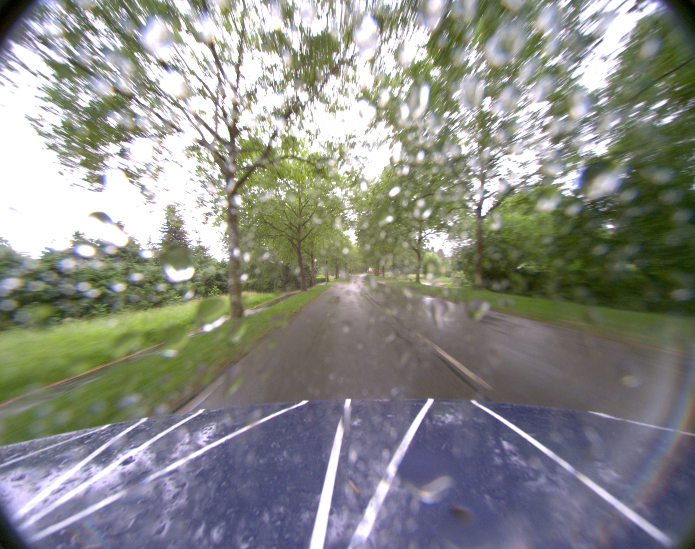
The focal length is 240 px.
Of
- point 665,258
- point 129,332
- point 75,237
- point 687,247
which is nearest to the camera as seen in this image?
point 687,247

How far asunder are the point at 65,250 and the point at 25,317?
832 centimetres

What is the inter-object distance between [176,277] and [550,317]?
34.0 m

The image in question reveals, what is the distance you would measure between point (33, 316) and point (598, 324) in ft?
90.2

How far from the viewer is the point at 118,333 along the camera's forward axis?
11.8 meters

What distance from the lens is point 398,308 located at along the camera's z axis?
11237mm

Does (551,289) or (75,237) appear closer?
(551,289)

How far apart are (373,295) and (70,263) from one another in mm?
22348

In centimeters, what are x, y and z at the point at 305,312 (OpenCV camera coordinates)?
(-204, 164, 1148)

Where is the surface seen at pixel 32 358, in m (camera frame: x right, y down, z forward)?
(-11.98, 3.08, 9.23)

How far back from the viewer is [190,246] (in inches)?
1424

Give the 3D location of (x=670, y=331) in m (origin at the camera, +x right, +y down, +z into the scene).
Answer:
(6.60, 1.11, 5.01)

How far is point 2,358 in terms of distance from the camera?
8.72 metres

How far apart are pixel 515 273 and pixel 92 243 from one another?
38.4 m

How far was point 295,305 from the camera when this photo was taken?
45.2 feet

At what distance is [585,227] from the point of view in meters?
14.7

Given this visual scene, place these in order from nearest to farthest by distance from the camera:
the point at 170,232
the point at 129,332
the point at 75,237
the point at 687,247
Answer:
the point at 687,247 → the point at 129,332 → the point at 75,237 → the point at 170,232

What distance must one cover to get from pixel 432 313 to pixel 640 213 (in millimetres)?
13242

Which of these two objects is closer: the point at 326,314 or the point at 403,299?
the point at 326,314

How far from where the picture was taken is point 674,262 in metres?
10.2

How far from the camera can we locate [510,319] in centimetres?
818

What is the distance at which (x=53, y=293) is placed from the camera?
16.8 metres

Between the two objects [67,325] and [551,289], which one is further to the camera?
[551,289]
